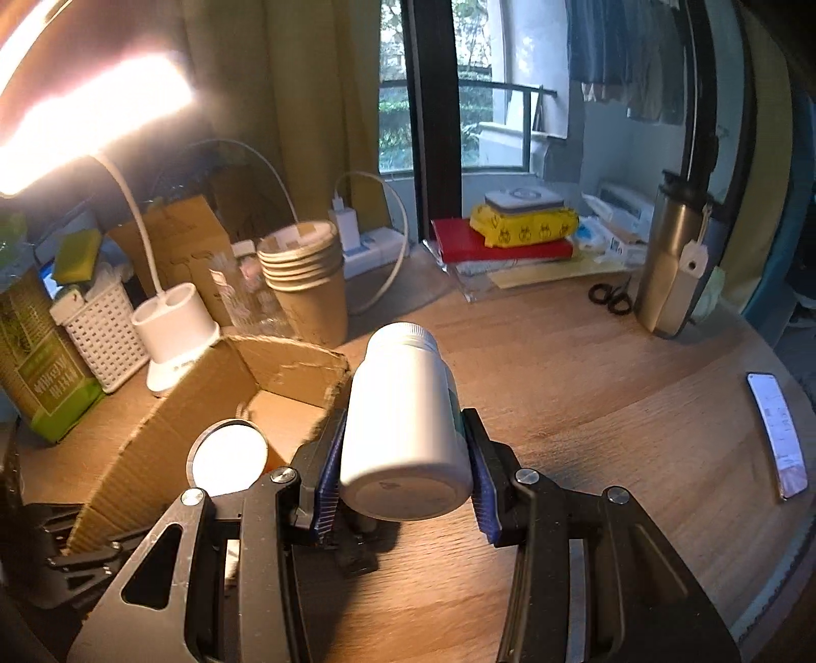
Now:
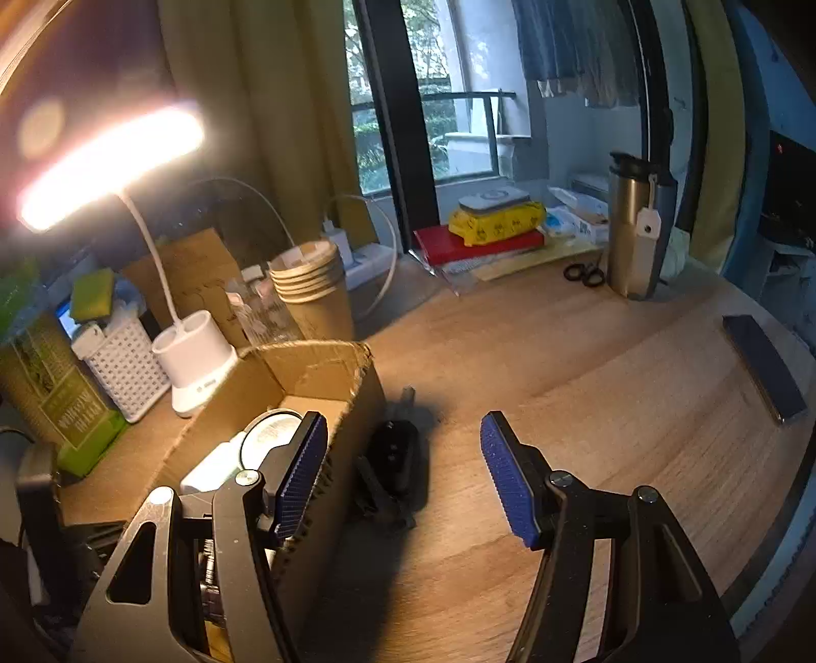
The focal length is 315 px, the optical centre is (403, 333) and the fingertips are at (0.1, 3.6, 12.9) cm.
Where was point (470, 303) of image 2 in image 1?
[481, 312]
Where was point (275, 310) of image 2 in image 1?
[265, 292]
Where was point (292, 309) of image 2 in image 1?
[280, 297]
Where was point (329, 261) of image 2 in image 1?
[325, 247]
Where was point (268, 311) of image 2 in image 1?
[256, 293]
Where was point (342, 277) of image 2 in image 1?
[339, 267]
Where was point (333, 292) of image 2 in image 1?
[326, 283]
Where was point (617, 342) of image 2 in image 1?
[636, 386]
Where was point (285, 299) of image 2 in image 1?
[272, 285]
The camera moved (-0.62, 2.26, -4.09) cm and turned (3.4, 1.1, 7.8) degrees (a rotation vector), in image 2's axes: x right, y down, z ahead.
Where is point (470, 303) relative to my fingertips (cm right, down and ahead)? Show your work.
Match in image 1: (481, 312)
Lens distortion: small
Corrected for the turn = (481, 312) rotated by (-3.4, -1.1, -7.8) degrees = (472, 321)
Shift in y = 321 - 303 = 18 px
Pixels from centre = 321 - 333 = -12 px
Depth = (focal length * move down - pixels from centre * move ahead) / shift = (315 * 2.26 - (-12) * (-4.09)) / 18 = (711.9 - 49.08) / 18 = 662.82 / 18 = 36.8 cm
Right of the camera: about 8.1 cm
Down from the camera: about -3.6 cm
From the fingertips = (right, down, depth) - fingertips = (8.1, -3.6, 36.8) - (0.1, 3.6, 12.9) = (8.0, -7.2, 23.9) cm
If I closed now, would that point be between the fingertips? no
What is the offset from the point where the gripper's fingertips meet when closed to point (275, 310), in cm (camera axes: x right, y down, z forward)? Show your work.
Match in image 1: (265, 292)
Lens distortion: too large to triangulate
Depth: about 31.1 cm
Right of the camera: about -13.4 cm
Down from the camera: about -2.4 cm
From the fingertips = (right, down, depth) - fingertips = (-13.4, -2.4, 31.1) - (0.1, 3.6, 12.9) = (-13.5, -6.0, 18.2) cm
If I closed now, would that point be between the fingertips? no
